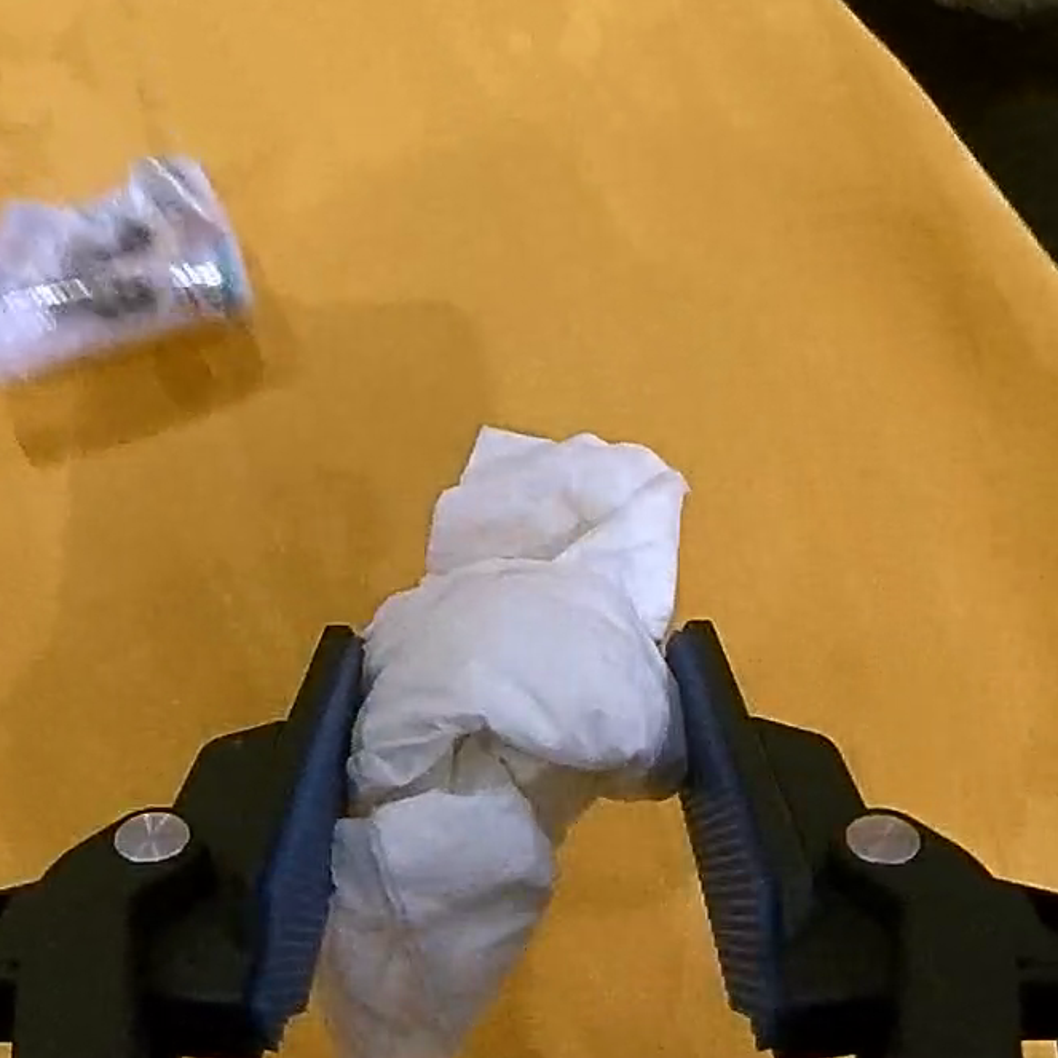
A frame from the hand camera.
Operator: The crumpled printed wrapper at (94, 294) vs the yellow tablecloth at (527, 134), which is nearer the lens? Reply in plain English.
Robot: The crumpled printed wrapper is closer.
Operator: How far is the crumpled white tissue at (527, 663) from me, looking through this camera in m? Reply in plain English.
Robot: 0.098 meters from the camera.
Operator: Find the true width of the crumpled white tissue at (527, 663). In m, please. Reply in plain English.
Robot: Best guess: 0.034 meters.
